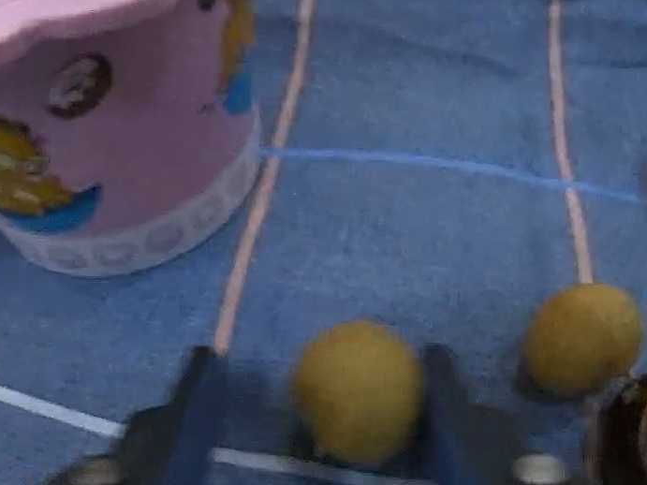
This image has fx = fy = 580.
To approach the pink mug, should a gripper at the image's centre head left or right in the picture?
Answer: Left.
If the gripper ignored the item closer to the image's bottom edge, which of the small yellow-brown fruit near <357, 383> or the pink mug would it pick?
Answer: The pink mug.
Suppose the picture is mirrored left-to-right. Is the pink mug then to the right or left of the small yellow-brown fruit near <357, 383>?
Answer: Right.
